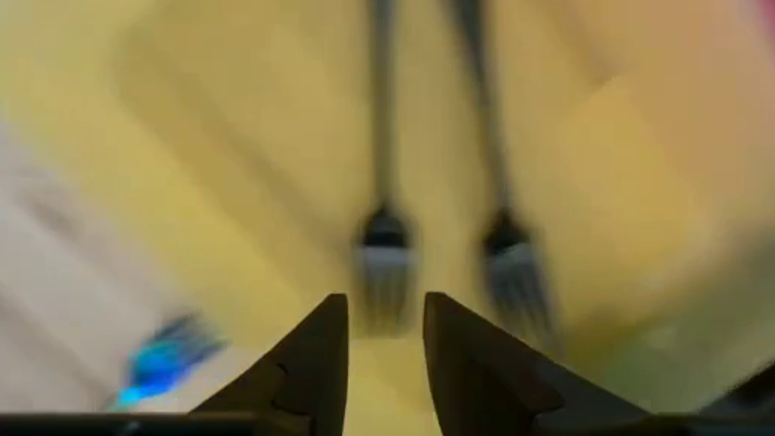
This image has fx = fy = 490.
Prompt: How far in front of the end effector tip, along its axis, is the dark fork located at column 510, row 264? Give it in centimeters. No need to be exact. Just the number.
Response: 11

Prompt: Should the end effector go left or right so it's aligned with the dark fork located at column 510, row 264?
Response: right

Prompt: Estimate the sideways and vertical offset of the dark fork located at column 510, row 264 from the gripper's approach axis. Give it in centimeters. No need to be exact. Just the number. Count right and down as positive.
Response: (7, 4)

